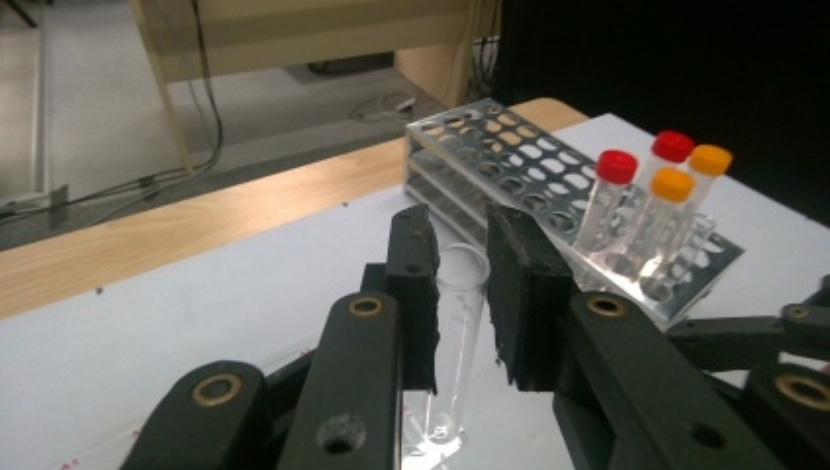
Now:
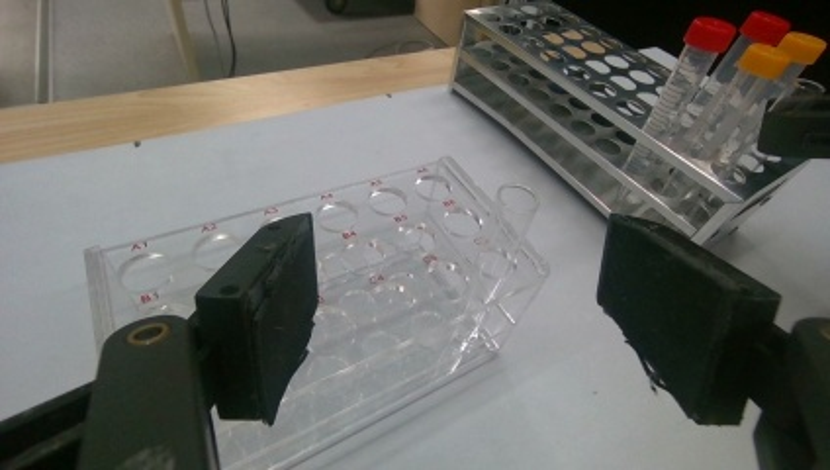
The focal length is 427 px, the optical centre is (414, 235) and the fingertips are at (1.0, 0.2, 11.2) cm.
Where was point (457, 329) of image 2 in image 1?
out of view
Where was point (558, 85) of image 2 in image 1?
[494, 198]
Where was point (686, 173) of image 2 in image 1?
[615, 291]
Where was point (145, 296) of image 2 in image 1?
out of view
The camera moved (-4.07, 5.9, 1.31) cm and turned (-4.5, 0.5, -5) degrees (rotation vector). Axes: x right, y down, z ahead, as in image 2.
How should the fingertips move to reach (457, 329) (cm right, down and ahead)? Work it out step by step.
Match in image 1: out of view, so can't triangulate
Estimated depth ≈ 17.7 cm
Right of the camera = (x − centre x) × depth ÷ focal length = (457 − 414) × 17.7 ÷ 427 = 1.8 cm
Down from the camera = (y − centre y) × depth ÷ focal length = (329 − 235) × 17.7 ÷ 427 = 3.9 cm
Offset = (right, down, depth) − fingertips = (1.8, 3.9, 17.7) − (1.0, 0.2, 11.2) = (0.8, 3.7, 6.5) cm
Would closing now pinch that exact spot? no
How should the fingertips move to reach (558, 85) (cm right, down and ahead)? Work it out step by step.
Match in image 1: (494, 198)
Lens distortion: small
Without the rotation = (494, 198) rotated by (4.5, -0.5, 5) degrees = (495, 171)
Shift in y = 171 − 85 = 86 px
Pixels from centre = 171 − 235 = -64 px
Depth = (focal length × move down − pixels from centre × move ahead) ÷ shift = (427 × 5.9 − (-64) × 1.31) ÷ 86 = (2519.3 − (-83.84)) ÷ 86 = 2603.14 ÷ 86 = 30.3 cm
Right of the camera = (x − centre x) × depth ÷ focal length = (558 − 414) × 30.3 ÷ 427 = 10.2 cm
Down from the camera = (y − centre y) × depth ÷ focal length = (85 − 235) × 30.3 ÷ 427 = -10.6 cm
Offset = (right, down, depth) − fingertips = (10.2, -10.6, 30.3) − (1.0, 0.2, 11.2) = (9.2, -10.8, 19.1) cm
Would closing now pinch that exact spot? no
